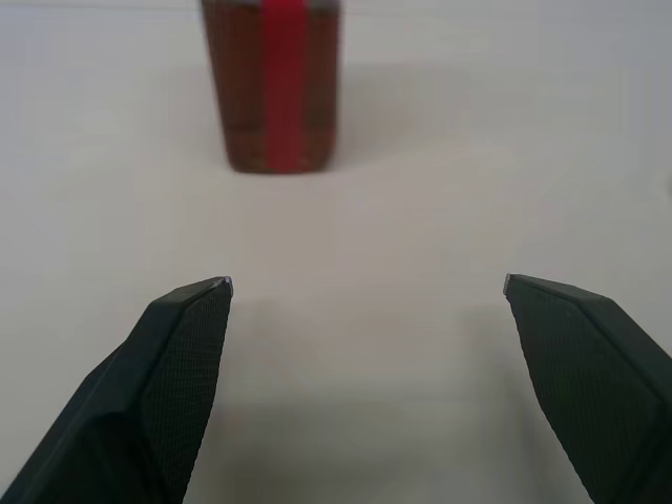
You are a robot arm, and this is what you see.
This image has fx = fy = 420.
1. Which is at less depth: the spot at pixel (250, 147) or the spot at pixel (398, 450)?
the spot at pixel (398, 450)
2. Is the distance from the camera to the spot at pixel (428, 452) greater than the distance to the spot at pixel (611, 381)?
yes
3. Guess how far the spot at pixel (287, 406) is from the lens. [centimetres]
9.1 centimetres
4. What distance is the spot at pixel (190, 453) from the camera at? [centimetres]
7.2 centimetres
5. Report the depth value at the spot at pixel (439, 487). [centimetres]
8.5 centimetres
